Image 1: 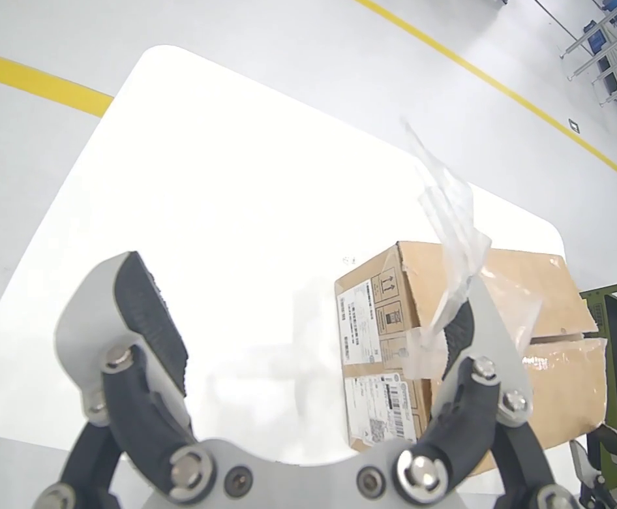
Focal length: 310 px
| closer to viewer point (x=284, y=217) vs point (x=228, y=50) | point (x=284, y=217) |
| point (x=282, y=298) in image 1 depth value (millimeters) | 448 |
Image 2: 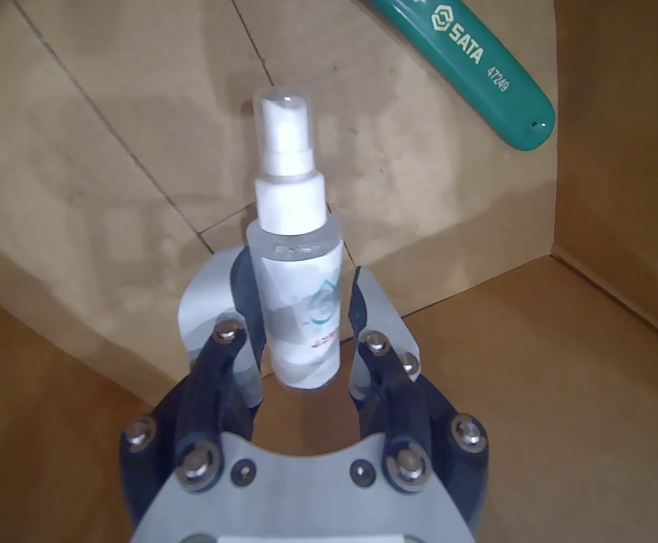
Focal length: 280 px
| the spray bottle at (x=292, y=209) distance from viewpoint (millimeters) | 100 |
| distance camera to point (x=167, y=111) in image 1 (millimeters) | 471 |
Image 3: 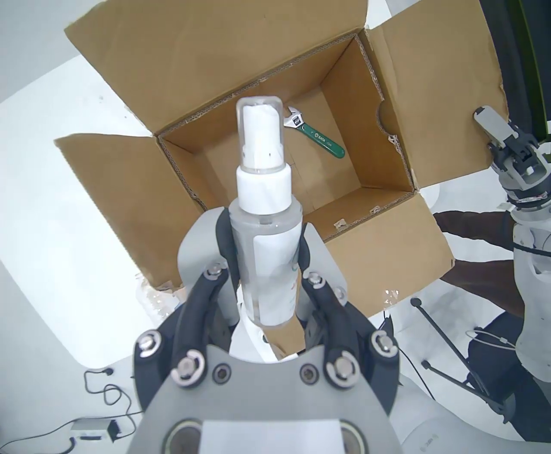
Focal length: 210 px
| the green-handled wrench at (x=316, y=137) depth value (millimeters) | 415 |
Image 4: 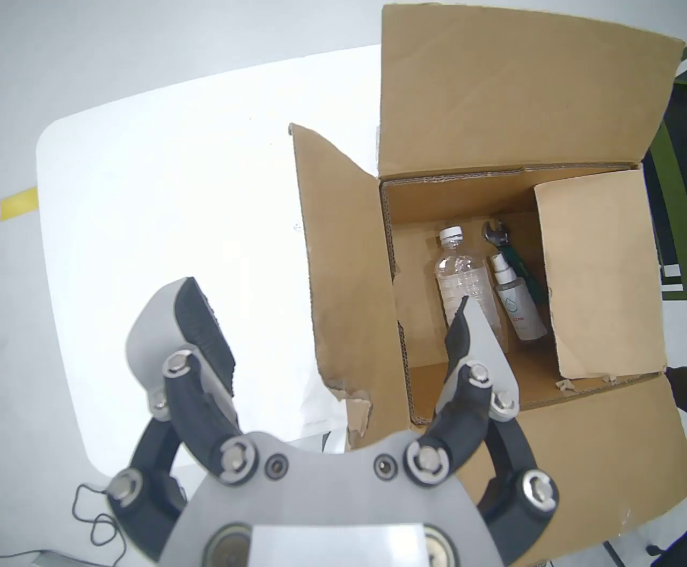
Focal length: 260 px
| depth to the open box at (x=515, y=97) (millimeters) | 219 |
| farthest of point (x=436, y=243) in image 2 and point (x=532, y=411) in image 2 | point (x=436, y=243) in image 2 |
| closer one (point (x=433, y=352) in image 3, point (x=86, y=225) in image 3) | point (x=86, y=225) in image 3 |
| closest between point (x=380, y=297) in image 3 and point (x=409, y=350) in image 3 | point (x=380, y=297) in image 3 |
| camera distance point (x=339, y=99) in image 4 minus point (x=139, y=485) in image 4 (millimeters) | 337 |
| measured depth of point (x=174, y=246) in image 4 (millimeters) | 384 |
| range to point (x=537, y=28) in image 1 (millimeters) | 2958 |
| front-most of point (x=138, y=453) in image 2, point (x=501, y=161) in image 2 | point (x=138, y=453) in image 2 |
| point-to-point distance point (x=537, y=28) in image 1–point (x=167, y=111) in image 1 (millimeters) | 4076 |
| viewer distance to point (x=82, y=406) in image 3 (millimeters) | 1128 |
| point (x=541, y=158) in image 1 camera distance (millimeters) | 2138 |
